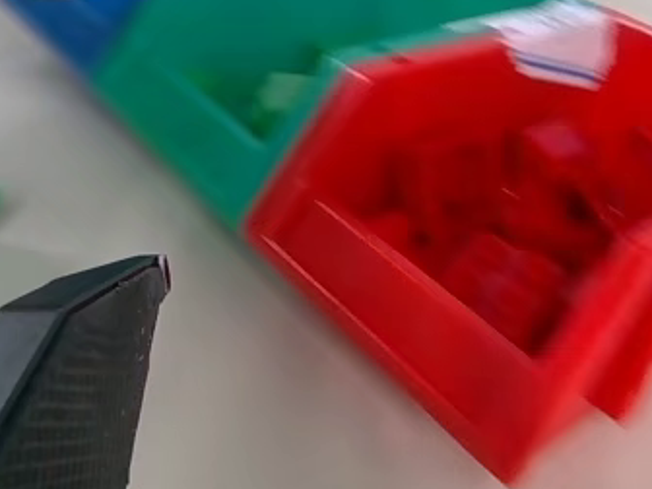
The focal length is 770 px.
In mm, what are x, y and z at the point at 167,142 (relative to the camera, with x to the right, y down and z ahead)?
(-58, -38, 290)

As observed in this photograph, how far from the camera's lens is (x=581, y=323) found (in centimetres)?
18.0

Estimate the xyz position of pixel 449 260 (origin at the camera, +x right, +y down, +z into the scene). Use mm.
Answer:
(40, 5, 250)

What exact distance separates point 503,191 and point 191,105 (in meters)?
0.118

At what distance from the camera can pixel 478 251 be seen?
233 mm

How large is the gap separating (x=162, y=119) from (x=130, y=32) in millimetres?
47

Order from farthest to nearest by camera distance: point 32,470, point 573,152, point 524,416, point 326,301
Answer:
point 573,152
point 326,301
point 524,416
point 32,470

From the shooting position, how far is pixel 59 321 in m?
0.075

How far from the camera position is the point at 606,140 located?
30.3 centimetres

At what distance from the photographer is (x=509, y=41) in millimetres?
274

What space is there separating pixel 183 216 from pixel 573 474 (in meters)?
0.169

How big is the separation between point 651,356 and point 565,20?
15.5 centimetres

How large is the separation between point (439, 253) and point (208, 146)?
9.0 centimetres

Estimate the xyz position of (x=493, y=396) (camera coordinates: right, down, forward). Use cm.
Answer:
(4.3, 3.8, 19.3)

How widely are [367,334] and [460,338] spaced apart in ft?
0.096

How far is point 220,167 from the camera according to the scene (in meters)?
0.270

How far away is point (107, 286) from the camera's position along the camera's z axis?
0.086 metres

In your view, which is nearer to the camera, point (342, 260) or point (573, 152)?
point (342, 260)

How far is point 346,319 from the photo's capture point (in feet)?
0.739

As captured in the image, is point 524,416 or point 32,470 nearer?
point 32,470

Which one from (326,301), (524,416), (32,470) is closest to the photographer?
(32,470)

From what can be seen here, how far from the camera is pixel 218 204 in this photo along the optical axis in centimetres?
26.6
